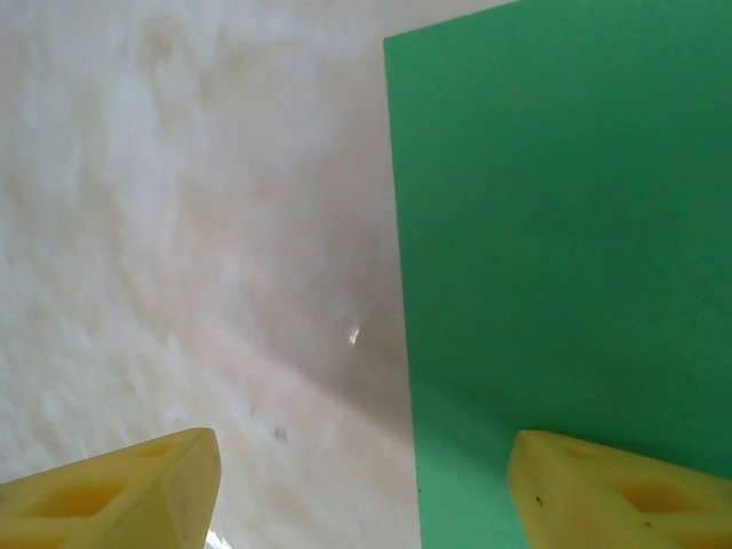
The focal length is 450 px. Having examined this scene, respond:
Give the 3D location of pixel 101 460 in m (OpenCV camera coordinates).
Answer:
(-0.045, 0.030, 0.075)

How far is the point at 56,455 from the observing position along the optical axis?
7.39 inches

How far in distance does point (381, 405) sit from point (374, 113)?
6.6cm

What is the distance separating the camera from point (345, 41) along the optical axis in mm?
95

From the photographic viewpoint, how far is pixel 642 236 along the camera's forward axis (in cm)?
7.5

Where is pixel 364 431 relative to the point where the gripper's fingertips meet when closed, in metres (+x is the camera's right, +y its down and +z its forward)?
(-0.001, 0.002, 0.017)

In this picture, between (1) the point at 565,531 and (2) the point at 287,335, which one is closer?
(1) the point at 565,531

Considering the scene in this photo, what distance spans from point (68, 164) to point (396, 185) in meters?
0.12

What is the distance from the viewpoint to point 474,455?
9.6 centimetres

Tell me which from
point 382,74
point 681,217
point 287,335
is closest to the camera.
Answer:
point 681,217

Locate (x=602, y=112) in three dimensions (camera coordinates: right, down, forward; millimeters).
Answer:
(39, -28, 74)

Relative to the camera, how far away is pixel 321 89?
0.326 feet

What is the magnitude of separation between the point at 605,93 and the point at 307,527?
0.13m

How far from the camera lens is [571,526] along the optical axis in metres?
0.07

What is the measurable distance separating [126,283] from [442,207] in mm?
109

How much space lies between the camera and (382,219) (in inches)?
3.87

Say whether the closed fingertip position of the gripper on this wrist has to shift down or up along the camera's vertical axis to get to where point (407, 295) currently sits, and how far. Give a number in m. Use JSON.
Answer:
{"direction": "up", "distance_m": 0.032}

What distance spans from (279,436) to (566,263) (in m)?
0.09

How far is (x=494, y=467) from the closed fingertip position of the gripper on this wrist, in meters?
0.03

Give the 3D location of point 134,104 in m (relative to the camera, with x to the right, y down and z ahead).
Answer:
(-0.067, -0.050, 0.128)

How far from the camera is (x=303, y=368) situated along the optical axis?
116 mm

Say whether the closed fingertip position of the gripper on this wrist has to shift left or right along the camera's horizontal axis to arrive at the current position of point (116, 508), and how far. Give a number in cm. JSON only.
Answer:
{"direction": "left", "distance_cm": 3.5}

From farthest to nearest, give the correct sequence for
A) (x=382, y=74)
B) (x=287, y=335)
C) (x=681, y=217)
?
1. (x=287, y=335)
2. (x=382, y=74)
3. (x=681, y=217)

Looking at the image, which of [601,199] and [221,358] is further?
[221,358]

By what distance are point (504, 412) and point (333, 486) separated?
0.05 metres

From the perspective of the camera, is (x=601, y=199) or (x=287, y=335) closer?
(x=601, y=199)

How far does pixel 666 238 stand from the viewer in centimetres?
7.3
